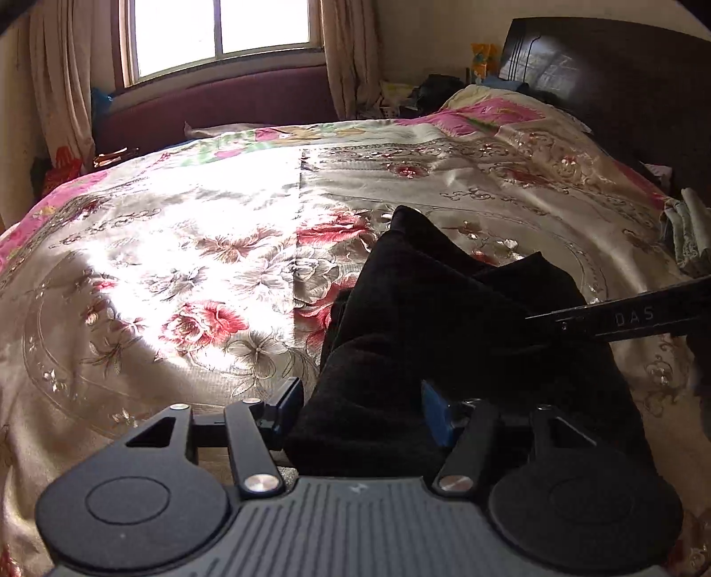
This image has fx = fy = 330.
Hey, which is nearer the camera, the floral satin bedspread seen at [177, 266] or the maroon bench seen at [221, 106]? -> The floral satin bedspread
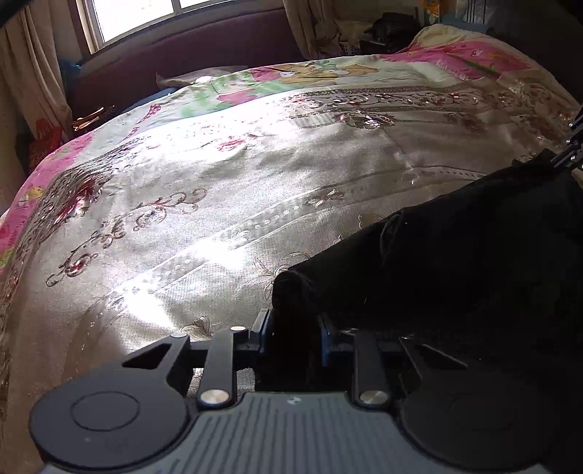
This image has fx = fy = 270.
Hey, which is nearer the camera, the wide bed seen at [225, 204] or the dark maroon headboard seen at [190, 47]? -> The wide bed
